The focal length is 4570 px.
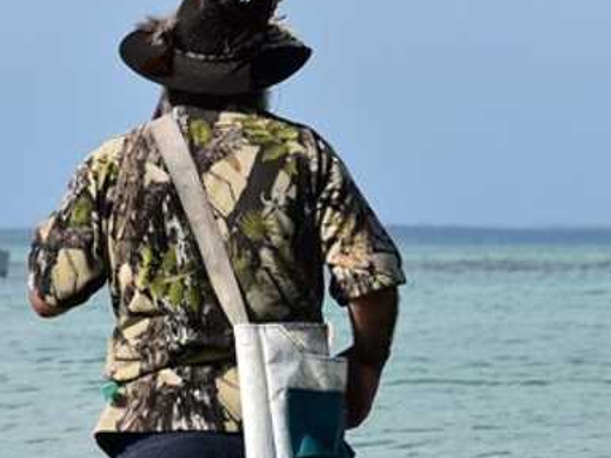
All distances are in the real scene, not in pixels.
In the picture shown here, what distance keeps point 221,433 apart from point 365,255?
2.00 ft

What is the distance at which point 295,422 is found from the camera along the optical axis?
1193 cm

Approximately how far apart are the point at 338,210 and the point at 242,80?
465mm

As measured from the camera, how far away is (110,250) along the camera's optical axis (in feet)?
39.2

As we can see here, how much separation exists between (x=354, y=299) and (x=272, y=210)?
31 cm

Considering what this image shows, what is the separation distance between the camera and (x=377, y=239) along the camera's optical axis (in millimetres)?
11858

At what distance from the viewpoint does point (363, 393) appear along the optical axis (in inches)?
481

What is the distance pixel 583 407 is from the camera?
33163mm

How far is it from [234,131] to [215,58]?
9.3 inches

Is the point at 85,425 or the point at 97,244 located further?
the point at 85,425

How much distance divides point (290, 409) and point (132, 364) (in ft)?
1.39

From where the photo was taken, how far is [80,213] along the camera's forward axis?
11916 mm

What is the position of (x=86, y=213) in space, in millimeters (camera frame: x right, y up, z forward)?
(-570, 39, 11922)

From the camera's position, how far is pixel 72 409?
33.8m

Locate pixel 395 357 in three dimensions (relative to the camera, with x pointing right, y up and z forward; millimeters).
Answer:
(959, -1367, 48790)

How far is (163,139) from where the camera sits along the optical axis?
1179 centimetres

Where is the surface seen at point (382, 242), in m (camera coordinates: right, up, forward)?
(0.20, -0.04, 11.89)

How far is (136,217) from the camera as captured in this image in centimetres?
1183

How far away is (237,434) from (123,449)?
35cm

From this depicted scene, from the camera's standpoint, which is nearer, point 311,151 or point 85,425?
point 311,151

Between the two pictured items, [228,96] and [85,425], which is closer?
[228,96]
